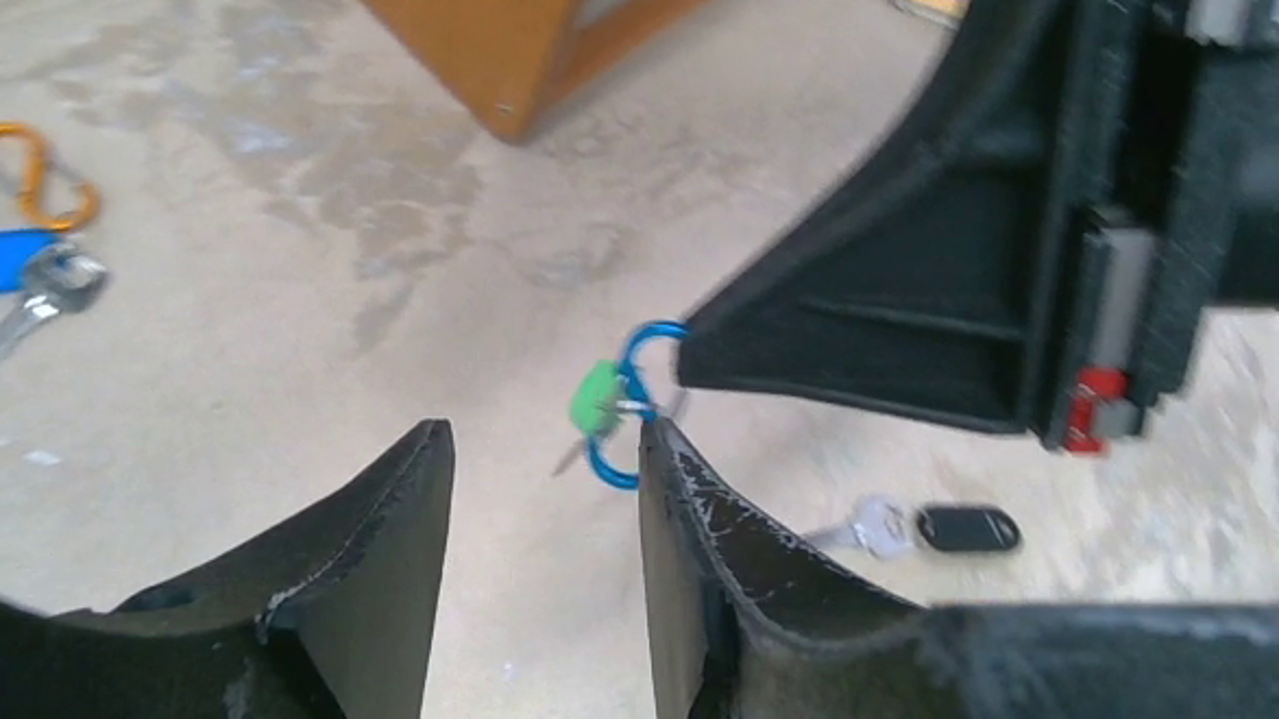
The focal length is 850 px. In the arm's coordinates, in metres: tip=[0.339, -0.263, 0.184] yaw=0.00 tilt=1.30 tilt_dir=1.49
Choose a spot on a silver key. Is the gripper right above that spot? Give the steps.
Silver key: at (62, 279)
Spot straight below the gripper: (436, 573)
Gap right in the picture ≈ -0.137 m
Gap up in the picture ≈ 0.091 m
Picture right, in the arm's axes = (cos(yaw), sin(yaw)) = (cos(0.00), sin(0.00)) = (1.000, 0.000)
Picture up, in the arm's axes = (-sin(yaw), cos(yaw)) = (0.000, 1.000)
Move = gap right * picture right + gap up * picture up = -0.137 * (1.000, 0.000) + 0.091 * (0.000, 1.000) = (-0.137, 0.091) m
New position = tip + move = (0.339, -0.263) + (-0.137, 0.091) = (0.202, -0.172) m
Distance to move = sqrt((-0.137)^2 + 0.091^2) = 0.164 m
Lined up (within 0.02 m)? 0.164 >= 0.02, so no
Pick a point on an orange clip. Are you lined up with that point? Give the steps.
Orange clip: at (27, 190)
Spot straight below the gripper: (436, 573)
Gap right in the picture ≈ -0.157 m
Gap up in the picture ≈ 0.124 m
Picture right, in the arm's axes = (cos(yaw), sin(yaw)) = (cos(0.00), sin(0.00)) = (1.000, 0.000)
Picture up, in the arm's axes = (-sin(yaw), cos(yaw)) = (0.000, 1.000)
Move = gap right * picture right + gap up * picture up = -0.157 * (1.000, 0.000) + 0.124 * (0.000, 1.000) = (-0.157, 0.124) m
New position = tip + move = (0.339, -0.263) + (-0.157, 0.124) = (0.182, -0.139) m
Distance to move = sqrt((-0.157)^2 + 0.124^2) = 0.200 m
Lined up (within 0.02 m)? 0.200 >= 0.02, so no
